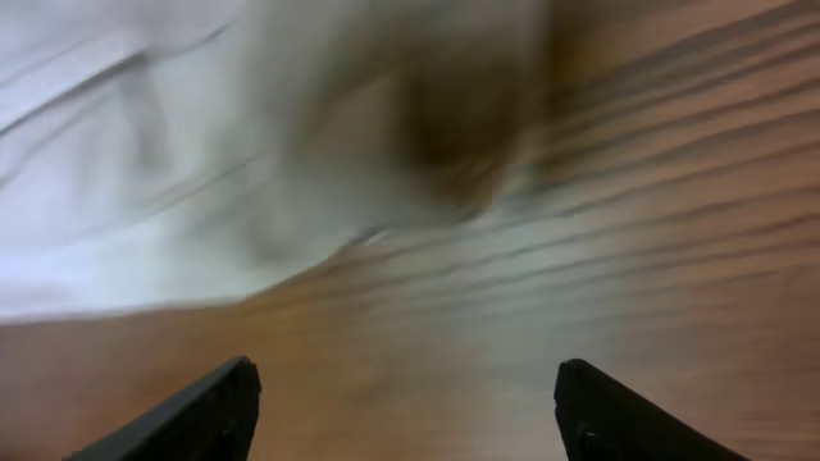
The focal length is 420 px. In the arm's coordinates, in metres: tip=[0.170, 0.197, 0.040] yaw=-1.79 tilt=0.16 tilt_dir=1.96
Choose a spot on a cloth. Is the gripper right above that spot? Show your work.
Cloth: at (206, 149)
Spot straight below the gripper: (426, 258)
Gap right in the image: about -0.058 m
Gap up in the image: about 0.041 m
Image right, in the arm's axes = (cos(yaw), sin(yaw)) = (cos(-1.79), sin(-1.79)) = (-0.217, -0.976)
Image up, in the arm's axes = (-sin(yaw), cos(yaw)) = (0.976, -0.217)
Move = gap right * image right + gap up * image up = -0.058 * (-0.217, -0.976) + 0.041 * (0.976, -0.217) = (0.053, 0.048) m
Target = tip + move = (0.170, 0.197) + (0.053, 0.048) = (0.223, 0.245) m
Length of the move = sqrt(0.053^2 + 0.048^2) = 0.072 m
Lined up (within 0.02 m)? 0.072 >= 0.02, so no
